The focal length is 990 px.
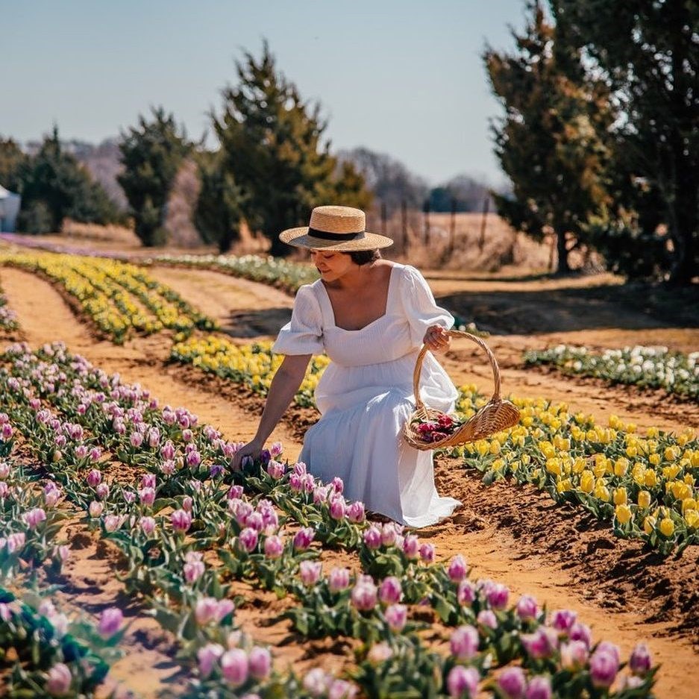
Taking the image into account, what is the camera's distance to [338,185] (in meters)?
28.9

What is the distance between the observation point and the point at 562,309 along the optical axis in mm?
16328

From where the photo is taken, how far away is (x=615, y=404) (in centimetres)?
912

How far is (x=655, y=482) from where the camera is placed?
530 centimetres

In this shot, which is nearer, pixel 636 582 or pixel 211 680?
pixel 211 680

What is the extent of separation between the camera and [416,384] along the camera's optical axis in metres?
5.39

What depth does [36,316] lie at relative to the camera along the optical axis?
47.9 ft

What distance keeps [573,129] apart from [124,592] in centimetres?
1780

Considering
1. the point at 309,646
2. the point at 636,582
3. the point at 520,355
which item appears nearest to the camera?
the point at 309,646

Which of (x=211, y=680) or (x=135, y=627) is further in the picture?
(x=135, y=627)

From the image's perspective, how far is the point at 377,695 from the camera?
3.00 m

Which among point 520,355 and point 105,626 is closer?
point 105,626

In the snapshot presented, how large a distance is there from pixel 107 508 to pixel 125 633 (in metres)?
1.24

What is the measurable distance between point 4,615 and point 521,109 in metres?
21.0

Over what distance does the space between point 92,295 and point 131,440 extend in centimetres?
1064

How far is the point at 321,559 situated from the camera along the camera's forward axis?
14.2 ft

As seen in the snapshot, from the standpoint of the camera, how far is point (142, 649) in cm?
338

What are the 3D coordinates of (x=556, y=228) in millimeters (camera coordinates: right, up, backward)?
(4783, 2797, -22828)

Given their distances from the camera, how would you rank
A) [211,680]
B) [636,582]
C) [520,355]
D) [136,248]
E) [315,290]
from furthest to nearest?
1. [136,248]
2. [520,355]
3. [315,290]
4. [636,582]
5. [211,680]

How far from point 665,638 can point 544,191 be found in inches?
768

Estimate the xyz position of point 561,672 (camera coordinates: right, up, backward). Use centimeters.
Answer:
(66, -101, -308)

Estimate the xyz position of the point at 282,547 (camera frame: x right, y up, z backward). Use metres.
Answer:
(-0.27, -0.81, -4.01)

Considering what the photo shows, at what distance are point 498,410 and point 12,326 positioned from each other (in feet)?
29.4
